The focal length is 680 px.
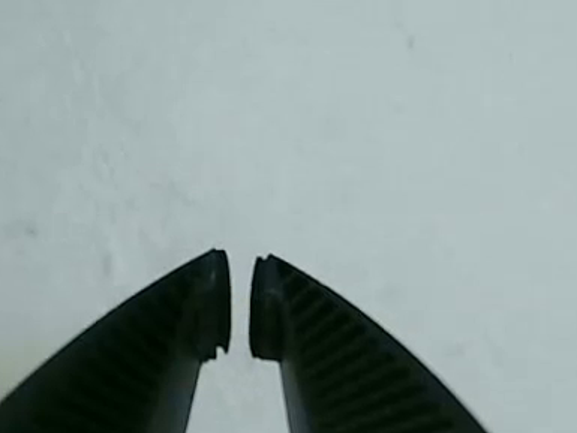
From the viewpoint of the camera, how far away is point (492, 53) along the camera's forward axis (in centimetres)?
30.9

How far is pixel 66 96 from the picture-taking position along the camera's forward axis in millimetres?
298

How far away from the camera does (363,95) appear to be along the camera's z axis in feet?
0.982

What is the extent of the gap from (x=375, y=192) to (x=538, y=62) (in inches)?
3.95

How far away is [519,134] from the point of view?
0.955ft

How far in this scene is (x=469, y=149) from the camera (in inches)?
11.35

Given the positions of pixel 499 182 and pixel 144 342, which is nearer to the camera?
pixel 144 342

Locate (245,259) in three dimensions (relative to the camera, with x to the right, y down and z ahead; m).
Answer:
(-0.017, 0.017, 0.266)

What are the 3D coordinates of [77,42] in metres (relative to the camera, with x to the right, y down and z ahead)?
(-0.099, -0.081, 0.311)

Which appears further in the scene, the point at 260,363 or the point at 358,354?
the point at 260,363

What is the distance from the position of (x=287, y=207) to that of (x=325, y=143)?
3.5 cm

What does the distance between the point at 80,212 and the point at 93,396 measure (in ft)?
0.624

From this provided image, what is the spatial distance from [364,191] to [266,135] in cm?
4.9

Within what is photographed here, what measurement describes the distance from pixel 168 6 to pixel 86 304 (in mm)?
150

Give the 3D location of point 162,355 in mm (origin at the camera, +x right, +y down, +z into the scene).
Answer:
(-20, 22, 106)

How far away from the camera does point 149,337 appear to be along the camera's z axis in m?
0.110

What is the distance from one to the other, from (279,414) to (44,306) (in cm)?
9.7

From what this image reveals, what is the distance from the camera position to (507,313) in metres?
0.258

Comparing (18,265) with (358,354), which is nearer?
(358,354)

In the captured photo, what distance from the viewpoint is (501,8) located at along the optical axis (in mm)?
321

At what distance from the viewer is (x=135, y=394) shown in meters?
0.096
